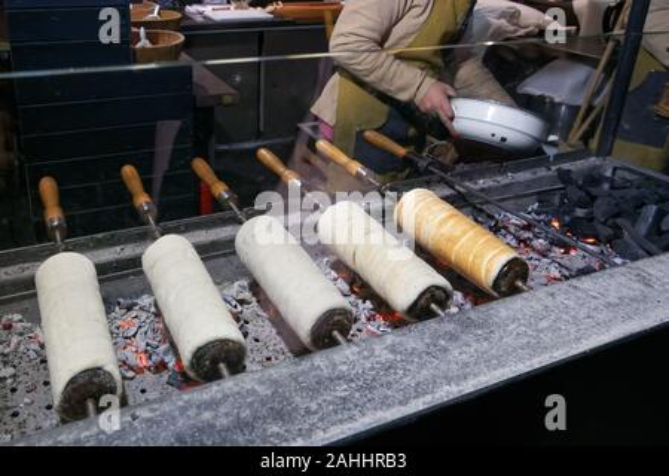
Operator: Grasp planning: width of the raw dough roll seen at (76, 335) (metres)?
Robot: 0.10
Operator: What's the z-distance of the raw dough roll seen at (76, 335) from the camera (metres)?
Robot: 1.53
